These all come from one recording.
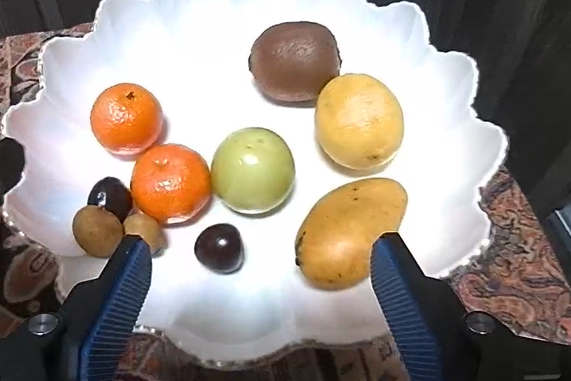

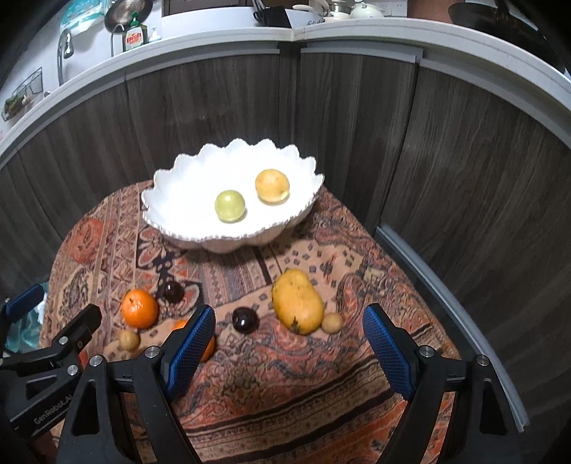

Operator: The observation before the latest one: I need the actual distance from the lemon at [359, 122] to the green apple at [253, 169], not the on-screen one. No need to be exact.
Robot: Roughly 6 centimetres.
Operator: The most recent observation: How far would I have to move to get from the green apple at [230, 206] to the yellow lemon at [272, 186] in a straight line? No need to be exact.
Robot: Roughly 7 centimetres.
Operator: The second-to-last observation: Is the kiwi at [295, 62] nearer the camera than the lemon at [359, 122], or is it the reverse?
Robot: The lemon.
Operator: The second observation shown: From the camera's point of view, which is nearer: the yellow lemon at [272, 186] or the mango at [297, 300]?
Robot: The mango.
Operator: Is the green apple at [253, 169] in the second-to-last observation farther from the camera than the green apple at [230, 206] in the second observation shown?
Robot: Nope.
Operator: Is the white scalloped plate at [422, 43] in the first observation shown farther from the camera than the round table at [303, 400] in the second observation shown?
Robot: Yep.
